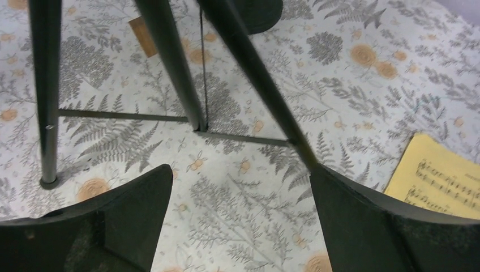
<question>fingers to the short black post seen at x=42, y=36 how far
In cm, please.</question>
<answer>Estimated at 12.8 cm.</answer>
